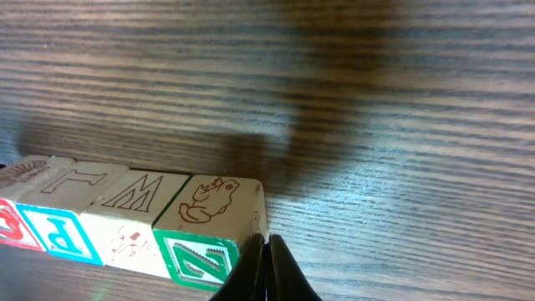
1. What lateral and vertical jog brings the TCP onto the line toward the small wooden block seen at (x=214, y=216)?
1.7 cm left / 1.3 cm up
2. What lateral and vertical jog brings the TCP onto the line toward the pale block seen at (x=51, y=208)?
7.8 cm left / 1.0 cm up
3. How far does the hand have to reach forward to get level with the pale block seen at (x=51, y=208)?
0.8 cm
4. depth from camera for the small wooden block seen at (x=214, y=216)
9.1 cm
